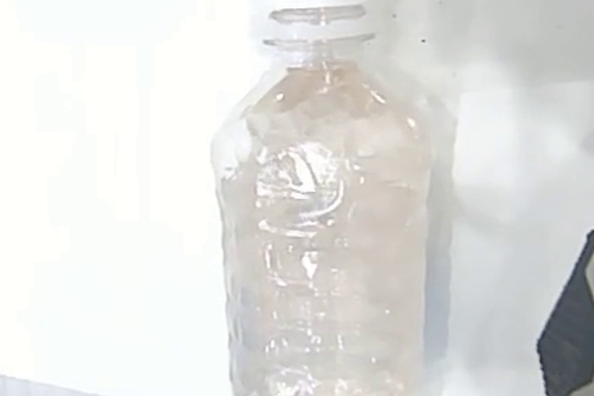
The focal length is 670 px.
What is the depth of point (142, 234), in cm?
26.6
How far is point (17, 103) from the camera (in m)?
0.259
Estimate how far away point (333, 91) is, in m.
0.194
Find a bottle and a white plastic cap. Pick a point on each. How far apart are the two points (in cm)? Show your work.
Bottle: at (324, 160), depth ~ 19.2 cm
White plastic cap: at (293, 17), depth ~ 18.1 cm
Difference in the image plane ~ 3.9 cm
Depth difference = 19.2 - 18.1 = 1.1 cm
Total distance = sqrt(difference in the image plane**2 + depth difference**2) = sqrt(3.9**2 + 1.1**2) = 4.1 cm
